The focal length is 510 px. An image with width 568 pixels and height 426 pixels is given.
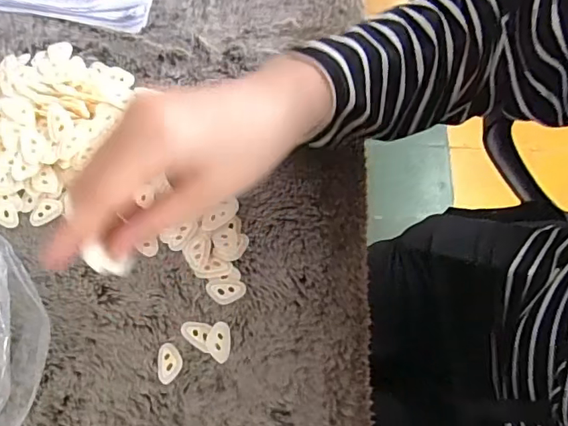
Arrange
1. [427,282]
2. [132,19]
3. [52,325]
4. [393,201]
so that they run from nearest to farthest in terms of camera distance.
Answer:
[52,325] → [132,19] → [427,282] → [393,201]

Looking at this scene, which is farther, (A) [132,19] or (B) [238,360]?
(A) [132,19]

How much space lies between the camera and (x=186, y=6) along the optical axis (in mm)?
437

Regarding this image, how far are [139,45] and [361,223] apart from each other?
0.22m

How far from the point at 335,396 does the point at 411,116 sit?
0.649ft

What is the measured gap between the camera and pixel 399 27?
33.8 centimetres

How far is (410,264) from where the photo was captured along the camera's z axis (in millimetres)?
562

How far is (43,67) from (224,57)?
13.7 centimetres

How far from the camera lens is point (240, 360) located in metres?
0.32

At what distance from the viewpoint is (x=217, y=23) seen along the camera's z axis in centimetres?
43.2

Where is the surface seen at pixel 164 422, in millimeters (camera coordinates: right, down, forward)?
(-74, 130, 292)

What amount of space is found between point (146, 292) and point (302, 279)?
106 millimetres

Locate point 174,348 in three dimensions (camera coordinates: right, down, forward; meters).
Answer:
(-0.071, 0.088, 0.312)

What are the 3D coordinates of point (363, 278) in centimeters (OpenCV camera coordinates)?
(5.5, 4.8, 36.0)

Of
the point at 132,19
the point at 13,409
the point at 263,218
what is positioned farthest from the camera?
the point at 132,19

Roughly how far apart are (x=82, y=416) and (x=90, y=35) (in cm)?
29.3

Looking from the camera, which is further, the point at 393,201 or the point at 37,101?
the point at 393,201

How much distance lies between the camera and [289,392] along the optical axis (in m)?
0.31

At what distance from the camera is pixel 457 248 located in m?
0.56

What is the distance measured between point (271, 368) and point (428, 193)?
972 millimetres

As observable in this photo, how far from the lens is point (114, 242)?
24.4 centimetres

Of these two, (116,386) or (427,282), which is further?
(427,282)

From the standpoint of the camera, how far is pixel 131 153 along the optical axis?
222 millimetres
